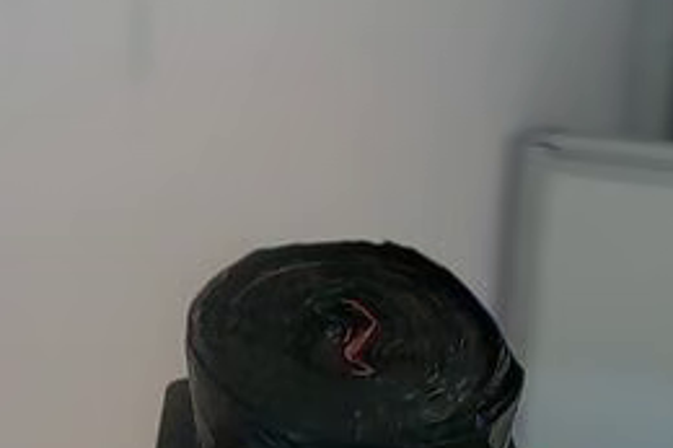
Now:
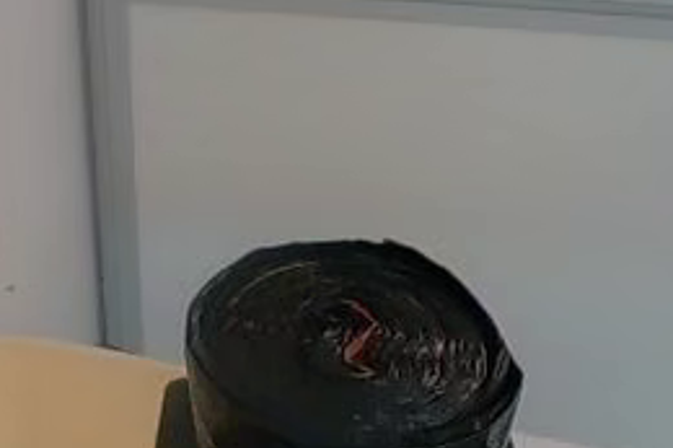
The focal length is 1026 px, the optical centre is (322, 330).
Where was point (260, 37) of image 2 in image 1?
[662, 208]
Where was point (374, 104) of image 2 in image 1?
out of view
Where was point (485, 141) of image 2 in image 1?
out of view
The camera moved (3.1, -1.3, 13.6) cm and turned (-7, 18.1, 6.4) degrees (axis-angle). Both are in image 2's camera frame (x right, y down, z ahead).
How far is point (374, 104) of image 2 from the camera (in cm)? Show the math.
Match in image 1: out of view, so can't triangulate
Estimated depth ≈ 67.9 cm
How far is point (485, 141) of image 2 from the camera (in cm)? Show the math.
Match in image 1: out of view, so can't triangulate
Estimated depth ≈ 67.0 cm
